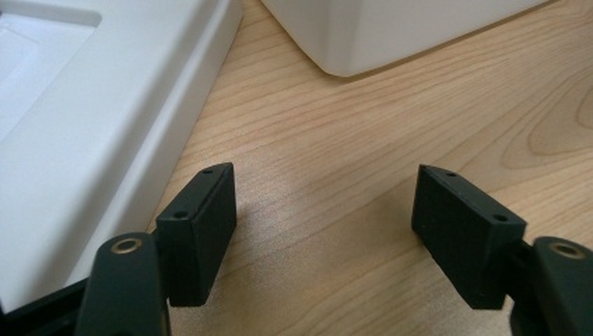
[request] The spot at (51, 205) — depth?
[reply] 8.3 centimeters.
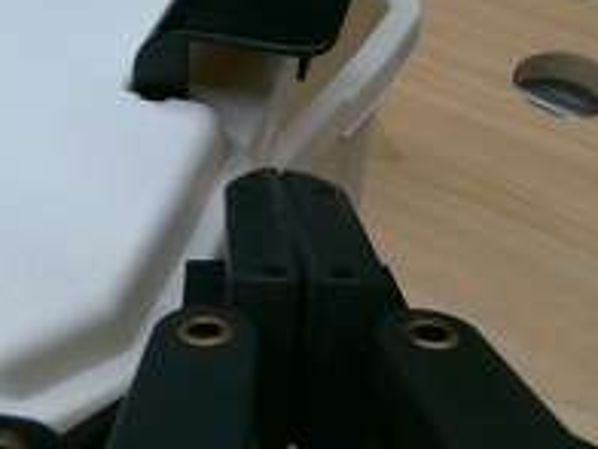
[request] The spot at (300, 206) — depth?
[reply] 9.6 centimeters.
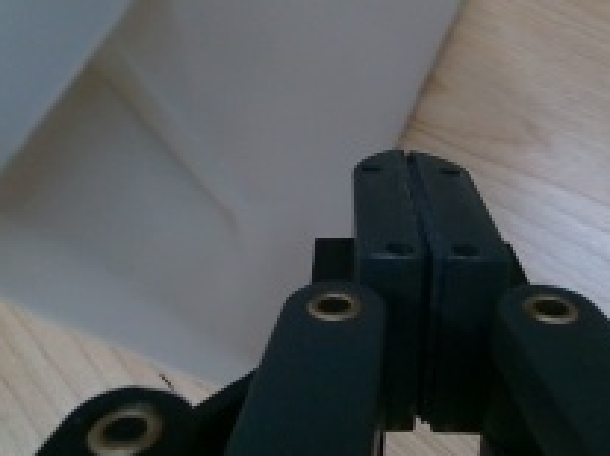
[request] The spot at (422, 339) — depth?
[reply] 8.3 centimeters.
